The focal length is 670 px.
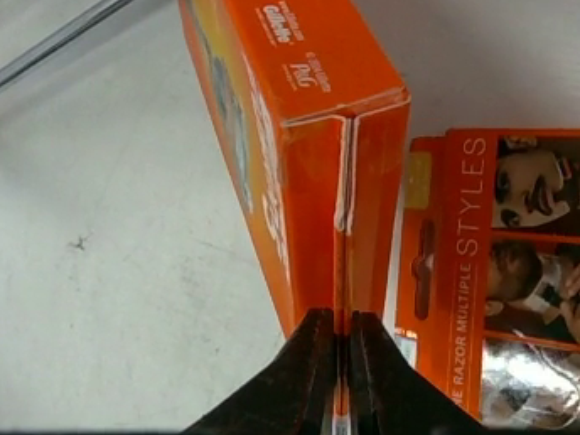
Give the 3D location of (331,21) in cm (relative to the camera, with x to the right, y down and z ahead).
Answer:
(0.8, -3.9, 13.1)

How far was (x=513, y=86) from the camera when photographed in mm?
227

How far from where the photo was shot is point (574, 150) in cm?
19.2

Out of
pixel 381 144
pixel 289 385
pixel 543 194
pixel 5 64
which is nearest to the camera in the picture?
pixel 289 385

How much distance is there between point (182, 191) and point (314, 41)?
204 millimetres

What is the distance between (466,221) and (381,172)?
0.317 feet

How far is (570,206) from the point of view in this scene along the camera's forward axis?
192 mm

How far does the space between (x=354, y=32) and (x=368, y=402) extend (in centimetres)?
7.2

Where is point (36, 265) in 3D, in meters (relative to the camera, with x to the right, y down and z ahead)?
(-0.145, 0.028, 0.392)

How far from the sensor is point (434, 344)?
0.749 ft

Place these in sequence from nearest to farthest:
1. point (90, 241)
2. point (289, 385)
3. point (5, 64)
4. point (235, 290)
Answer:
point (289, 385), point (235, 290), point (90, 241), point (5, 64)

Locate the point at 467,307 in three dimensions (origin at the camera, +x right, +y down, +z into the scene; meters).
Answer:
(0.058, 0.029, 0.211)

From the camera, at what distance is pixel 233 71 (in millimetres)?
157

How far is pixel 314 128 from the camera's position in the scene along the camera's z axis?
0.377 ft

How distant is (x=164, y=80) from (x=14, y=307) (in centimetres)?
17.6

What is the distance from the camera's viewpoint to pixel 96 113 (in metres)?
0.360

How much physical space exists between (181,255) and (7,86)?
0.166 meters

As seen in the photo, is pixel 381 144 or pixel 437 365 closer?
pixel 381 144

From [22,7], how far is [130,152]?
0.422 ft

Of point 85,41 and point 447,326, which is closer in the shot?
point 447,326

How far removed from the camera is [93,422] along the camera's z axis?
364 millimetres

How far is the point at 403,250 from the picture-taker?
0.806ft

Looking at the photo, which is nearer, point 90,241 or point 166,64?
point 166,64
